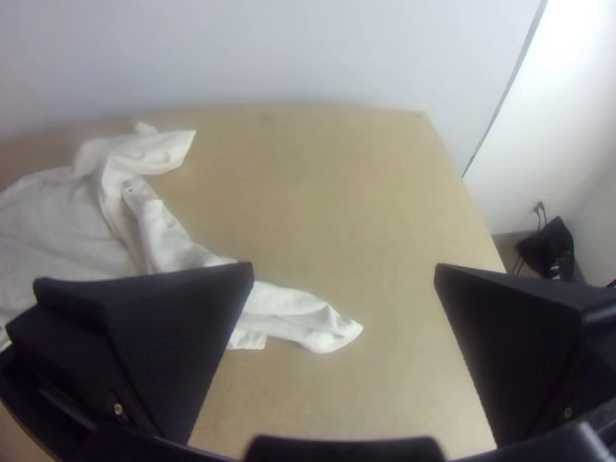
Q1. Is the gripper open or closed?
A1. Wide open

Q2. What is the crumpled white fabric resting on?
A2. The white fabric is lying on a tan tabletop.

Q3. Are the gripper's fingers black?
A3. Yes, both of the gripper's fingers are black.

Q4. Depth comparison between the sleeve at (303, 320) and pixel (186, 275): which is farther?
A4. The sleeve at (303, 320).

